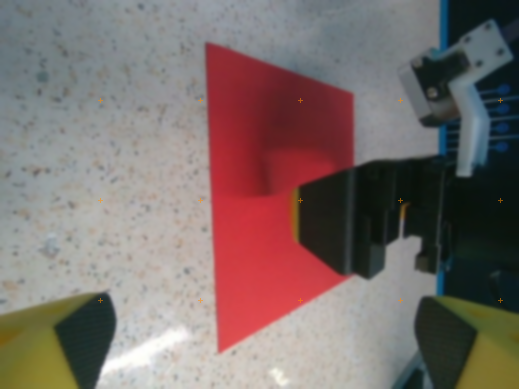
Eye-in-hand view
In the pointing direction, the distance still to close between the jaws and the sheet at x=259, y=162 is 14.7 cm.
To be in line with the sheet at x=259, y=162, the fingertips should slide 0.4 cm to the left.
